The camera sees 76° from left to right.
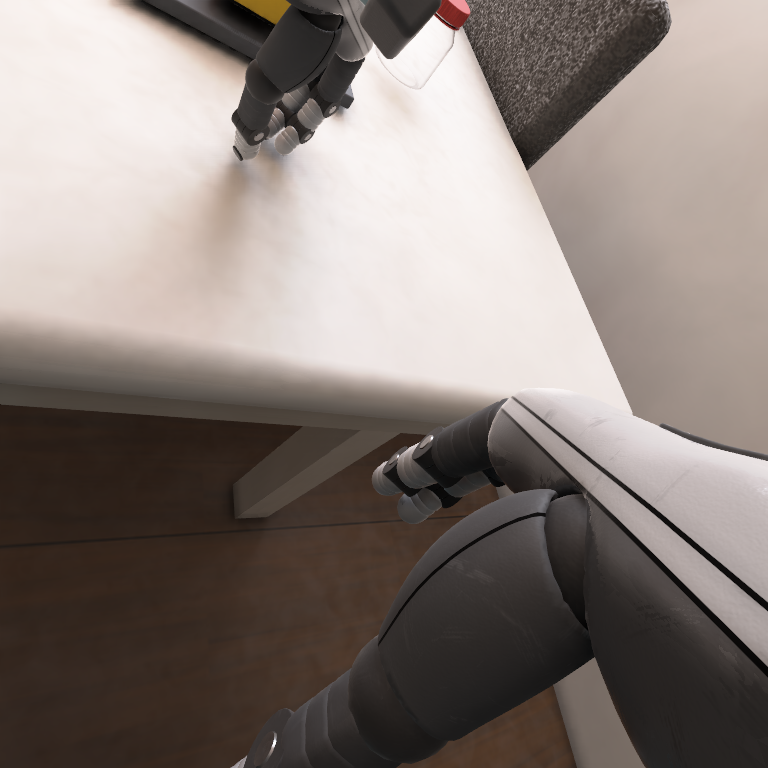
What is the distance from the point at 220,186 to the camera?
0.312m

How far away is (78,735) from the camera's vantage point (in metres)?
0.706

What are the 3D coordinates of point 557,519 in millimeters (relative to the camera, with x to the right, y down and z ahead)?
(29, 22, 81)

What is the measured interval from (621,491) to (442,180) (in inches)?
19.19

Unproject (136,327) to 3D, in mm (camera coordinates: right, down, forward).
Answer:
(-119, -27, 235)

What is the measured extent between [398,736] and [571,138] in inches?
64.03

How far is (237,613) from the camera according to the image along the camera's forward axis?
0.903m

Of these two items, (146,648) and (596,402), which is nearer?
(596,402)

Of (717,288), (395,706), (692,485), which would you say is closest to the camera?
(692,485)

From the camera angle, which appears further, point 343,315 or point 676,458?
point 343,315

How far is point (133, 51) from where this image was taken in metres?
0.321

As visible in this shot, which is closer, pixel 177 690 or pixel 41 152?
pixel 41 152

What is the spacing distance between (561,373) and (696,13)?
126.5cm

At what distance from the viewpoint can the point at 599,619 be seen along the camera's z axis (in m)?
0.067

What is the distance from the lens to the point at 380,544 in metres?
1.152

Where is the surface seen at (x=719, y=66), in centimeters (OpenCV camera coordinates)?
(76.5, -72.4, 111.7)

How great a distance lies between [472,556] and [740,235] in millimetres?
1265

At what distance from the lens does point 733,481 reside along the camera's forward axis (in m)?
0.063

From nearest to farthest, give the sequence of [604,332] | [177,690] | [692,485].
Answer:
[692,485] < [177,690] < [604,332]

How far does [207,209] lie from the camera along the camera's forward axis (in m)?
0.297

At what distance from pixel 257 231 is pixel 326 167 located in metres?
0.114

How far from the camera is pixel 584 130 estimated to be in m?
1.382

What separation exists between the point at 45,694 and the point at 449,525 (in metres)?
0.897
